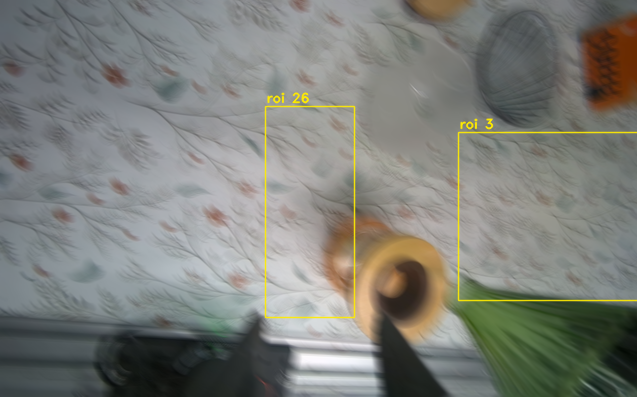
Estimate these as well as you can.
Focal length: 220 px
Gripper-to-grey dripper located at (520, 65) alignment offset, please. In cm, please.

25 cm right, then 10 cm up.

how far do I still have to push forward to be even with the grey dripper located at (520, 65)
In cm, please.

24 cm.

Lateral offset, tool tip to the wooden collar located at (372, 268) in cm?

5 cm right.

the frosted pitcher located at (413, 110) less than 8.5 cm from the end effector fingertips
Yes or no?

No.

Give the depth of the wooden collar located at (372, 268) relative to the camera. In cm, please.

20 cm.

